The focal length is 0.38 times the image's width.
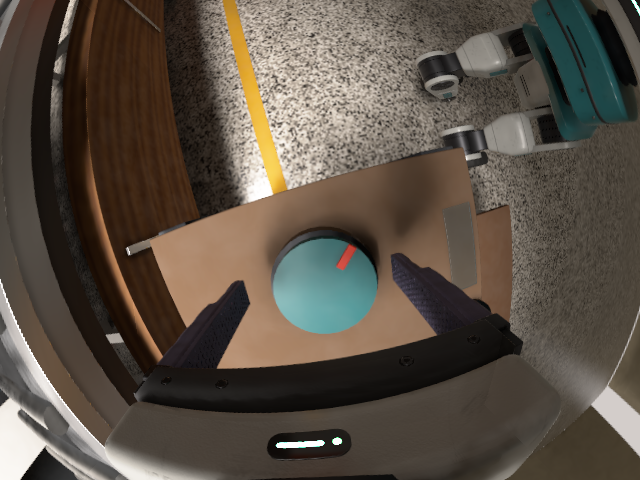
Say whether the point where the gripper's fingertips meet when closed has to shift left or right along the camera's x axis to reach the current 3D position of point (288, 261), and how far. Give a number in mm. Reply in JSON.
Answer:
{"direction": "left", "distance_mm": 27}

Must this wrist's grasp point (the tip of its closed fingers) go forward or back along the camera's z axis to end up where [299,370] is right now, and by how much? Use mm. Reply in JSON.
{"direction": "back", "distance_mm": 136}

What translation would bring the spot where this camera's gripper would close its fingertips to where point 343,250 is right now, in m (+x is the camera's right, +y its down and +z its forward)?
(0.023, -0.025, 0.014)

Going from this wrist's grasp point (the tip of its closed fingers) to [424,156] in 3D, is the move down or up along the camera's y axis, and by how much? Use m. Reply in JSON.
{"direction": "up", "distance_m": 0.127}

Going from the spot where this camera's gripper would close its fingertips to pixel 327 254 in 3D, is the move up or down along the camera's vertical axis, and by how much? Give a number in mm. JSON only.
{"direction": "up", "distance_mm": 22}

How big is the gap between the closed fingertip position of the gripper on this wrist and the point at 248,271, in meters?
0.098

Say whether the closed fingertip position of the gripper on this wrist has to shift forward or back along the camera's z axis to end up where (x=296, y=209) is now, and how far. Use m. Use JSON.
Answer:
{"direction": "forward", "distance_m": 0.045}

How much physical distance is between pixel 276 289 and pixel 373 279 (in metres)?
0.093

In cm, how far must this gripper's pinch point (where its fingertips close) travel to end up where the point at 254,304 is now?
10.9

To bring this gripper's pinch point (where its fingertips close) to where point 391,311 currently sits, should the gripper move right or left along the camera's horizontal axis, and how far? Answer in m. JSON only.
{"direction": "right", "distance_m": 0.088}

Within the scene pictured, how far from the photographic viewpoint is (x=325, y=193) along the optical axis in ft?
0.811

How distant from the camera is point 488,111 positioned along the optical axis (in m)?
0.964

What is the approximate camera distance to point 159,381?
6.4 cm

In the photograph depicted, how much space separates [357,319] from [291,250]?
0.317 feet

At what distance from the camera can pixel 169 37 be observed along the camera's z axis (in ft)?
2.740

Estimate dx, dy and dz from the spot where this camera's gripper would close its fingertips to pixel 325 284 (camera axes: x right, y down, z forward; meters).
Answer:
(0.006, 0.007, 0.020)

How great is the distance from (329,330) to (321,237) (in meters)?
0.096

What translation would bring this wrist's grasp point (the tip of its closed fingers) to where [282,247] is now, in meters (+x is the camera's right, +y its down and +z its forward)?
(-0.039, -0.027, 0.053)

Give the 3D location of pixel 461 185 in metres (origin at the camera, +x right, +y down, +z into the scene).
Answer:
(0.166, -0.064, 0.247)

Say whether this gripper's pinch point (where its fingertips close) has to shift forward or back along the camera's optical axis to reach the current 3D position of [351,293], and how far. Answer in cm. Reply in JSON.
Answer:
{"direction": "forward", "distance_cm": 2.3}
